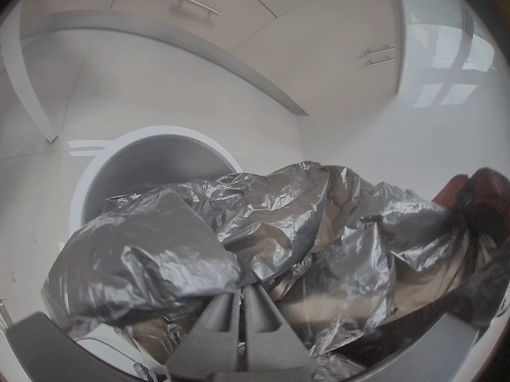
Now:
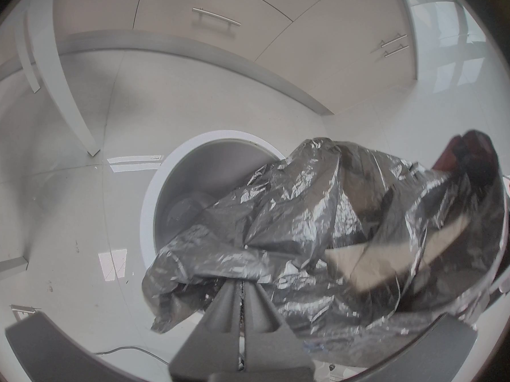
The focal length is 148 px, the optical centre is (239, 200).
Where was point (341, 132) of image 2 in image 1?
[313, 134]
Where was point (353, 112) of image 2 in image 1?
[327, 116]
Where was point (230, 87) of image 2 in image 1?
[202, 76]
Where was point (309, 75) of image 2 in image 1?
[287, 74]
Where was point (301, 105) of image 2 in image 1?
[276, 103]
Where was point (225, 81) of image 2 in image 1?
[198, 70]
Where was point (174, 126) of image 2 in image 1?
[135, 113]
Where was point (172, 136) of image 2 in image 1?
[131, 123]
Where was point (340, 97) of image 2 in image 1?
[316, 100]
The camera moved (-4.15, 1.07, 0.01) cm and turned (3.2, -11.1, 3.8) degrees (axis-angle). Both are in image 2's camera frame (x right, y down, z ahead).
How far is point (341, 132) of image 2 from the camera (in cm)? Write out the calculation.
Match in image 1: (313, 134)
Lens distortion: too large to triangulate
Estimated depth ≈ 87.1 cm
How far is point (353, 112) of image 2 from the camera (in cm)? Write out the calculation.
Match in image 1: (327, 116)
Lens distortion: too large to triangulate
Estimated depth ≈ 77.1 cm
